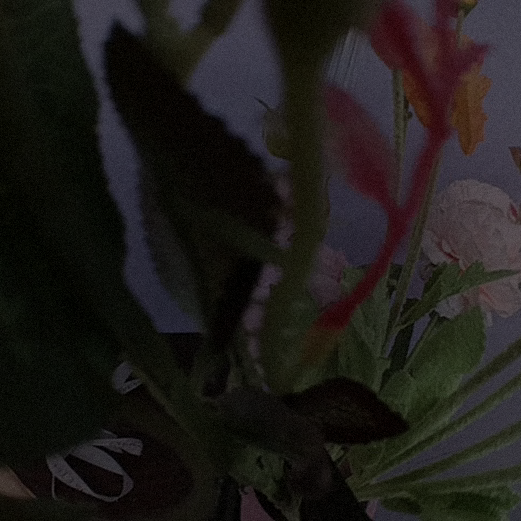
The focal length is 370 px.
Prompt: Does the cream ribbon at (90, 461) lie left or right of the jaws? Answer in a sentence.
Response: For alignment with the cream ribbon at (90, 461), the direction of travel is left.

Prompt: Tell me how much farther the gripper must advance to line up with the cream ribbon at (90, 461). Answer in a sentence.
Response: Moving straight along its axis, the tool tip reaches the level of the cream ribbon at (90, 461) after 19.0 centimetres.

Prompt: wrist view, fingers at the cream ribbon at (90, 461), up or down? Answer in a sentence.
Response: Seen from the hand camera, aiming at the cream ribbon at (90, 461) calls for a shift down.

